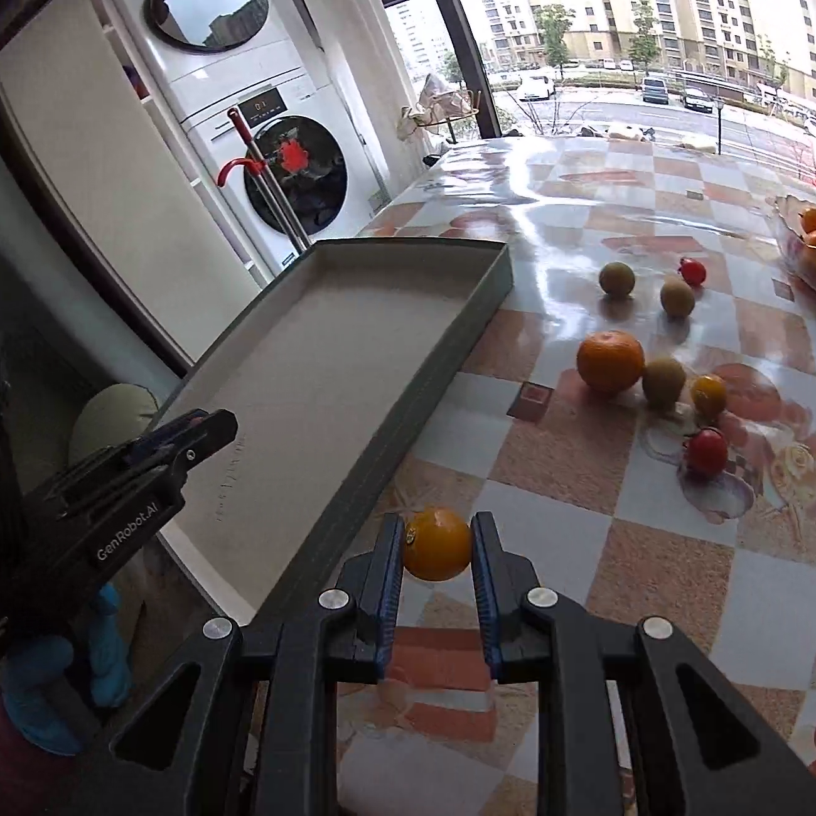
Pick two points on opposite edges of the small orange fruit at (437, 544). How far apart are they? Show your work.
True size ≈ 2.3 cm
Edges: (437, 507), (437, 582)
Size in pixels = 582 − 507 = 75 px
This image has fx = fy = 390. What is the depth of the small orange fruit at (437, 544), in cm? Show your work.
Depth = focal length × true size ÷ size in pixels = 390 × 2.3 ÷ 75 = 12.0 cm
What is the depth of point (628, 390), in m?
0.20
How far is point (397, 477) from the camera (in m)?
0.21
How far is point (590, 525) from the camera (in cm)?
16.7
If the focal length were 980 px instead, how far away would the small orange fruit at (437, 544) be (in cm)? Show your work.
Depth = focal length × true size ÷ size in pixels = 980 × 2.3 ÷ 75 = 30.1 cm
